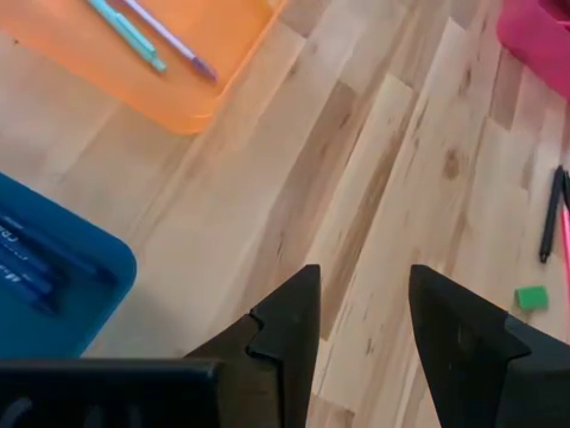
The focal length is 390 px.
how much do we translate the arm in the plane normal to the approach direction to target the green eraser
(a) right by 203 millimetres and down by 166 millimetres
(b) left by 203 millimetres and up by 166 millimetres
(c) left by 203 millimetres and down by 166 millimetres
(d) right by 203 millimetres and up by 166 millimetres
(a) right by 203 millimetres and down by 166 millimetres
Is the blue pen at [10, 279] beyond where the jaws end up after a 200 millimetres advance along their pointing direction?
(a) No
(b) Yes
(a) No
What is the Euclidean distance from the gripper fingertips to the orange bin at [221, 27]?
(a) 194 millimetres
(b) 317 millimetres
(b) 317 millimetres
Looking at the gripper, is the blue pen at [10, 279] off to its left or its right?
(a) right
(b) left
(b) left
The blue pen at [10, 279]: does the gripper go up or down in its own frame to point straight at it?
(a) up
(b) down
(b) down
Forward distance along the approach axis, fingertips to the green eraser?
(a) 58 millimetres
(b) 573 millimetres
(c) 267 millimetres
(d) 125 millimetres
(c) 267 millimetres
